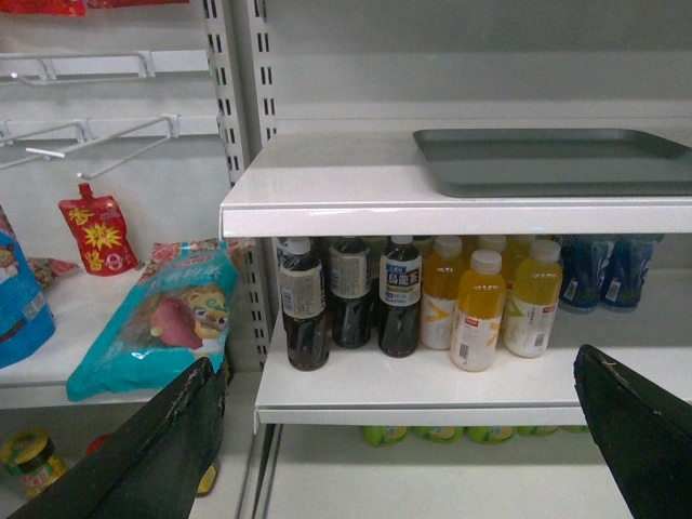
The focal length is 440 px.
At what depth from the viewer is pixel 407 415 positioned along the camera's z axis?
606 mm

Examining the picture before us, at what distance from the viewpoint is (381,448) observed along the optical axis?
33.31 inches

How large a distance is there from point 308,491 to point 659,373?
0.608m

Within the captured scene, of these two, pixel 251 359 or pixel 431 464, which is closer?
pixel 431 464

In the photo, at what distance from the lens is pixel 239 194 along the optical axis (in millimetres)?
498

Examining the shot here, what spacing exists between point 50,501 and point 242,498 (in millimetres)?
820

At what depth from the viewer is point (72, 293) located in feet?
2.555

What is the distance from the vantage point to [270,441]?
885mm

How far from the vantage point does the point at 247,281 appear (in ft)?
3.000

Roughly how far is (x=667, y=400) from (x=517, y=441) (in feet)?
2.883

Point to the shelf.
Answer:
[325,207]

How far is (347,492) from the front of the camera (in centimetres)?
77.0

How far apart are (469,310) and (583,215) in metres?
0.210

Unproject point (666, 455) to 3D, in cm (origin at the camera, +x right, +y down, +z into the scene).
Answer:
(5.5, 3.3, 7.4)

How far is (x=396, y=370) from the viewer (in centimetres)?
66.5

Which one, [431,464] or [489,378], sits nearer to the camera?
[489,378]

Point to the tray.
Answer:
(557, 161)

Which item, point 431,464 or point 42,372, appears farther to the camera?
point 431,464

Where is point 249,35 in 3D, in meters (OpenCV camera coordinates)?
(-0.166, -0.377, 0.704)
